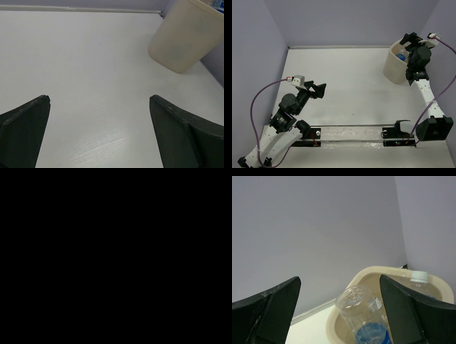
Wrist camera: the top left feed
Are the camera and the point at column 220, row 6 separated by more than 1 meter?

No

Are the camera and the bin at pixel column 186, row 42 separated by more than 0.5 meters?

Yes

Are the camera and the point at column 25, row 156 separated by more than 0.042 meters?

Yes

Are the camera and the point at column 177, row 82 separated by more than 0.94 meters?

No

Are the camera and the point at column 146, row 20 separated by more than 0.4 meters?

Yes

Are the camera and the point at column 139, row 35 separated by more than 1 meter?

No

